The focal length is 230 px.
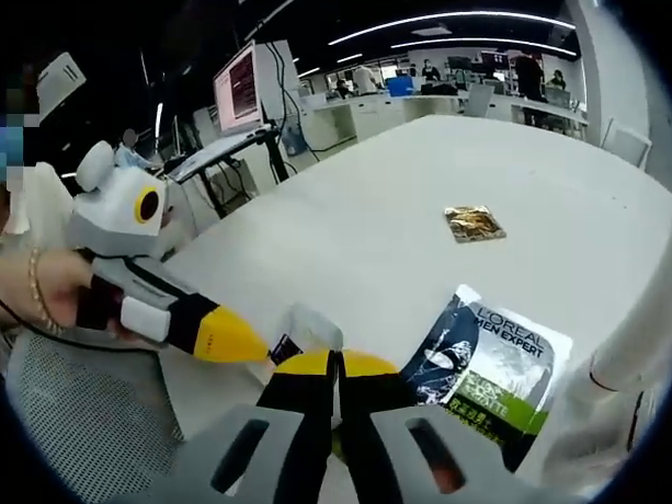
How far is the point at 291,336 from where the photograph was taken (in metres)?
0.15

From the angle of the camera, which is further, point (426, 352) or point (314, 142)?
point (314, 142)

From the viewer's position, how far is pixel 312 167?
1.805 ft

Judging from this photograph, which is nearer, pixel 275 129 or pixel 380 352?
pixel 380 352

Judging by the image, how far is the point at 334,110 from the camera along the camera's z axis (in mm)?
3170

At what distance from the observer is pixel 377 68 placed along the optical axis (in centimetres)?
419.3

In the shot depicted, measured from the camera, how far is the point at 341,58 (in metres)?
4.10

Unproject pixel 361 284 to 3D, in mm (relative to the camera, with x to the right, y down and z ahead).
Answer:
(24, 31, 217)

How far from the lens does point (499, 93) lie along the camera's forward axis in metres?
2.37

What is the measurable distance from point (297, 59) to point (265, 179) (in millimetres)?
4402

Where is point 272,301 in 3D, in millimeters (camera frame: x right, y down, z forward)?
(-65, 51, 227)

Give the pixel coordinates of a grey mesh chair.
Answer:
(71, 423)

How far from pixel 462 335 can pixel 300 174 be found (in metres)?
0.49

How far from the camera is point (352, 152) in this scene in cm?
57.2

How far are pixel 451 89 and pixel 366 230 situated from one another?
8.101 feet

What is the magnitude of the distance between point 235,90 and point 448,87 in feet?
7.49

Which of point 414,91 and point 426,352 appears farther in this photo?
point 414,91

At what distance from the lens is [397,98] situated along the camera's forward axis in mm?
2052

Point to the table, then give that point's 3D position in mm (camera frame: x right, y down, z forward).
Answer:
[428,173], at (163, -138, 371)
